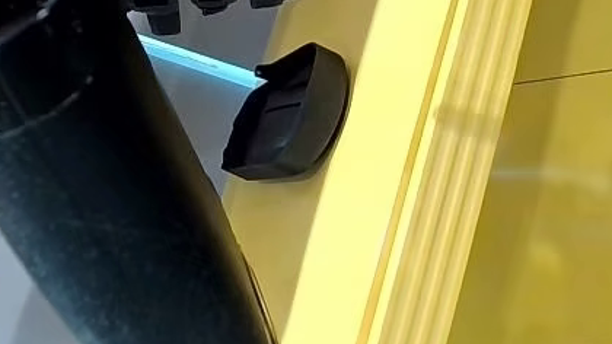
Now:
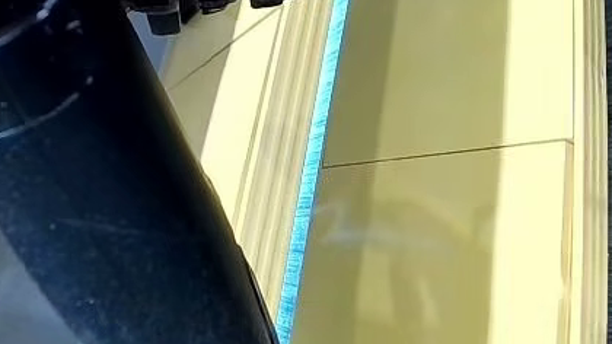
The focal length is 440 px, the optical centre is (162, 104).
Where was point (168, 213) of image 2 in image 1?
on the gripper
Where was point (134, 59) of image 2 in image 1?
on the gripper
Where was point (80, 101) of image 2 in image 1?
on the gripper
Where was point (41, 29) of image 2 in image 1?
on the gripper
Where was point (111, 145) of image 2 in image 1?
on the gripper
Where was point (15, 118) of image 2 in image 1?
on the gripper
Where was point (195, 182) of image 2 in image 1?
on the gripper
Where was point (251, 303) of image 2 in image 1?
on the gripper
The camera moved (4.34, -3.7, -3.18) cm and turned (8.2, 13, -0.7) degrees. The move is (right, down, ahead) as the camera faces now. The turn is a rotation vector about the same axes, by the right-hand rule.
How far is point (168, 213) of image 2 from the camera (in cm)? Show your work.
In image 1: it moves with the camera, so can't triangulate
Depth ≈ 8.6 cm
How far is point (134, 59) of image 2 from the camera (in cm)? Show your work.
In image 1: it moves with the camera, so can't triangulate
Depth ≈ 7.7 cm
